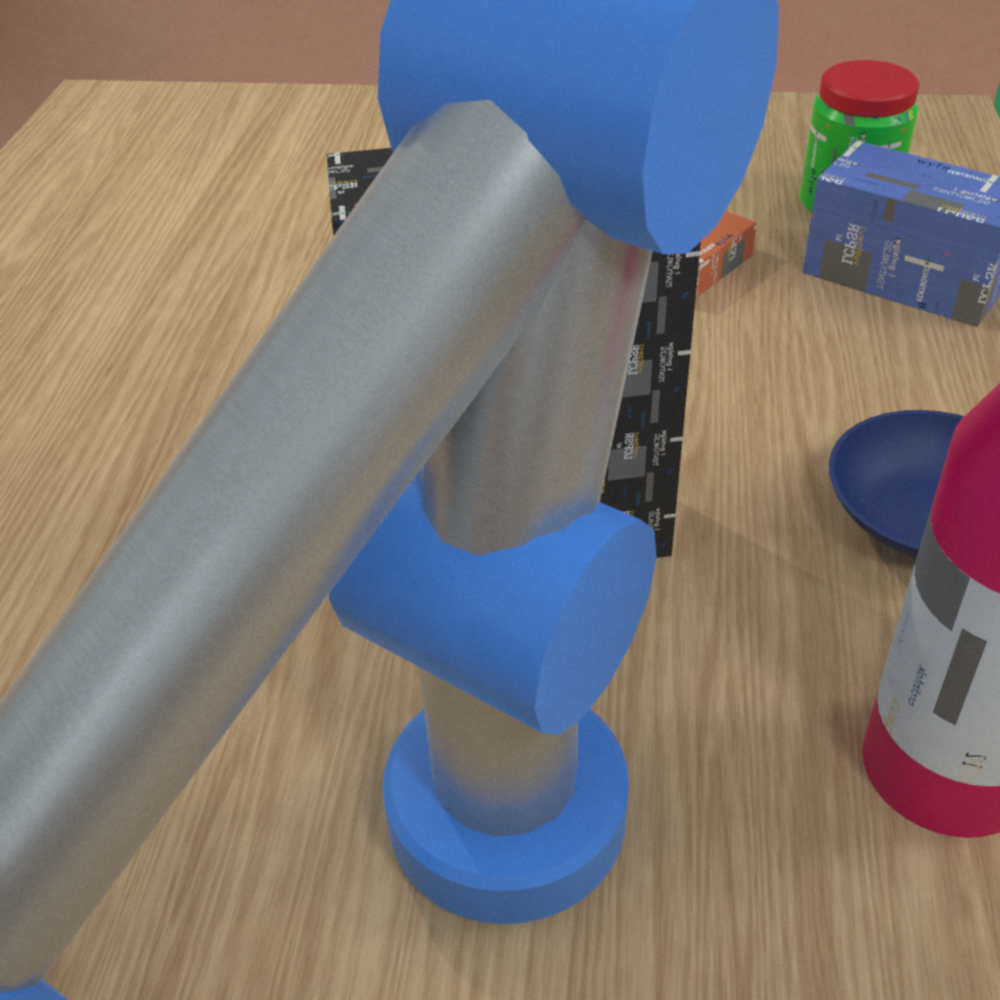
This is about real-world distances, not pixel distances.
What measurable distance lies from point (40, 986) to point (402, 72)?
302 mm

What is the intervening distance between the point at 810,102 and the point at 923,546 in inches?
28.14

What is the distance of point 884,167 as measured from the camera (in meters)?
0.810

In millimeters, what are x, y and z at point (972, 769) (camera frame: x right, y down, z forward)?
(194, 111, 487)

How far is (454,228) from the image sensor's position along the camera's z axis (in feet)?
1.061

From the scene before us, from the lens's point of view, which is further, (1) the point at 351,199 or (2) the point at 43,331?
(2) the point at 43,331

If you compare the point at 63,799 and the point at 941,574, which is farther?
the point at 941,574

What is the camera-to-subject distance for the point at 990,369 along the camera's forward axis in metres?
0.765

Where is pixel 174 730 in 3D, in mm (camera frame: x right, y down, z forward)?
(-95, 68, 347)

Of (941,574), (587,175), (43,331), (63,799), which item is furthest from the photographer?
(43,331)

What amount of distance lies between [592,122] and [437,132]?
47mm

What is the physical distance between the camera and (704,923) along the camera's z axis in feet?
1.622

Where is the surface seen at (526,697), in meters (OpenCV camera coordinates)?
(0.009, 0.064, 0.385)

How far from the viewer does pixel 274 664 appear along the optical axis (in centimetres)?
36.2

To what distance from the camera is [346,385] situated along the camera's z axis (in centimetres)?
32.9

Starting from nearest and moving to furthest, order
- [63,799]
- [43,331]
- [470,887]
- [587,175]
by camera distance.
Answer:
1. [587,175]
2. [63,799]
3. [470,887]
4. [43,331]

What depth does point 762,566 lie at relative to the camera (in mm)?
643

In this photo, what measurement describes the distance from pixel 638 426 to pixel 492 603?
0.731 ft

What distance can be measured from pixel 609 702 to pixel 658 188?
0.320 metres

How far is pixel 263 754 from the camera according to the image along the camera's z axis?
22.21 inches

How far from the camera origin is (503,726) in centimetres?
43.8

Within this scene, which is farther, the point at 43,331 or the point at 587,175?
the point at 43,331

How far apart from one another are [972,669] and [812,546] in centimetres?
20.5
